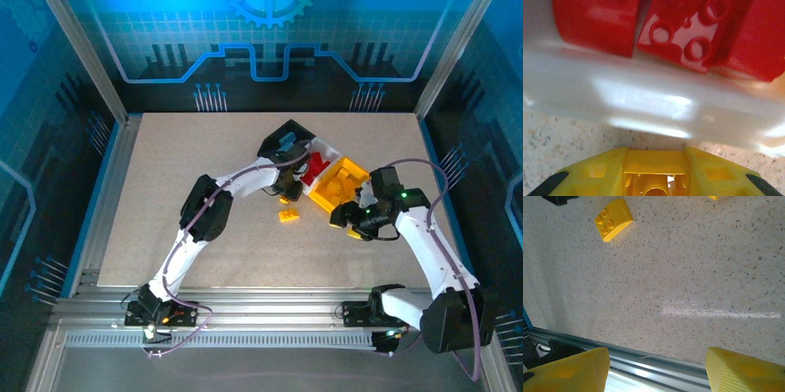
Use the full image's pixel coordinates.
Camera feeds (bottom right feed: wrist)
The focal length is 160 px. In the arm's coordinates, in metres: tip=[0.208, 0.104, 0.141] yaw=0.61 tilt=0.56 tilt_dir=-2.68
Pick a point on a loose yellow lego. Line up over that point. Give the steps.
Loose yellow lego: at (613, 219)
Where the gripper would land: (713, 288)
Gap right in the picture ≈ -0.135 m
Gap up in the picture ≈ 0.085 m
Picture right, in the arm's axes = (cos(yaw), sin(yaw)) = (cos(0.61), sin(0.61)) = (0.820, 0.573)
Picture up, in the arm's axes = (-sin(yaw), cos(yaw)) = (-0.573, 0.820)
Move = gap right * picture right + gap up * picture up = -0.135 * (0.820, 0.573) + 0.085 * (-0.573, 0.820) = (-0.159, -0.008) m
Goal = tip + move = (0.208, 0.104) + (-0.159, -0.008) = (0.049, 0.096) m
Distance to move = sqrt((-0.159)^2 + (-0.008)^2) = 0.159 m
Lined up before the move (within 0.02 m)? 0.159 >= 0.02, so no
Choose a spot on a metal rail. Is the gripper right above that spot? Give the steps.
Metal rail: at (646, 361)
Where the gripper would land: (713, 288)
Gap right in the picture ≈ -0.112 m
Gap up in the picture ≈ -0.178 m
Picture right, in the arm's axes = (cos(yaw), sin(yaw)) = (cos(0.61), sin(0.61)) = (0.820, 0.573)
Picture up, in the arm's axes = (-sin(yaw), cos(yaw)) = (-0.573, 0.820)
Move = gap right * picture right + gap up * picture up = -0.112 * (0.820, 0.573) + (-0.178) * (-0.573, 0.820) = (0.010, -0.210) m
Goal = tip + move = (0.208, 0.104) + (0.010, -0.210) = (0.218, -0.106) m
Distance to move = sqrt(0.010^2 + (-0.210)^2) = 0.210 m
Lined up (within 0.02 m)? 0.210 >= 0.02, so no
